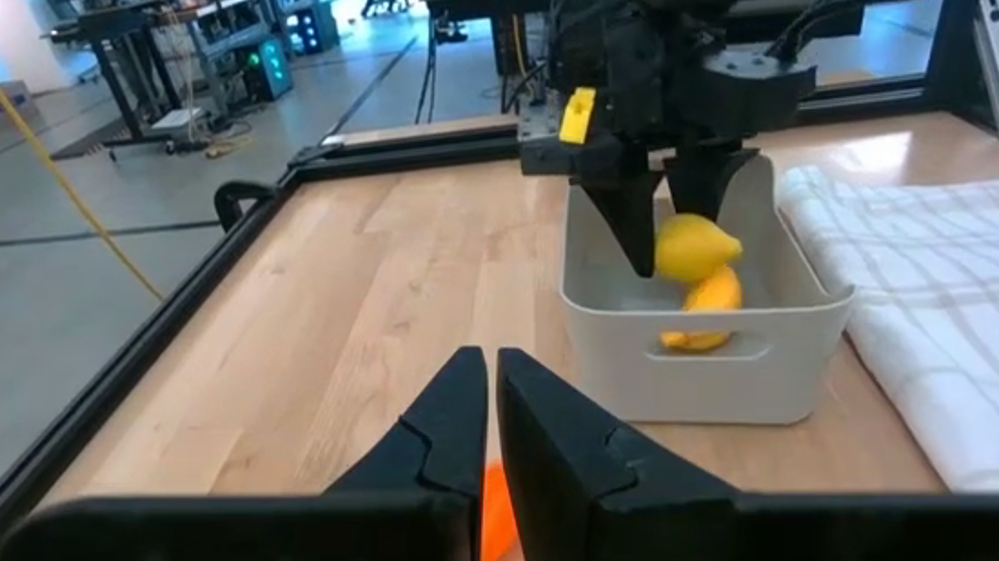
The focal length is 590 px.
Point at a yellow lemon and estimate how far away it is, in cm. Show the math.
Location: (696, 249)
Opposite edges: (656, 248), (741, 248)
Size in the image = 741 - 656 = 85 px
Physical size ~ 5.0 cm
Depth = focal length * physical size / size in the image = 590 * 5.0 / 85 = 34.7 cm
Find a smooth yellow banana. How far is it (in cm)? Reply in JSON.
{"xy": [716, 295], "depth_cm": 35.4}
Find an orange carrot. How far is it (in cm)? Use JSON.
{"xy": [498, 521], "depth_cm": 28.2}
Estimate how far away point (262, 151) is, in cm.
363.2
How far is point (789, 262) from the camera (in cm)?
36.5
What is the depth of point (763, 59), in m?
0.32
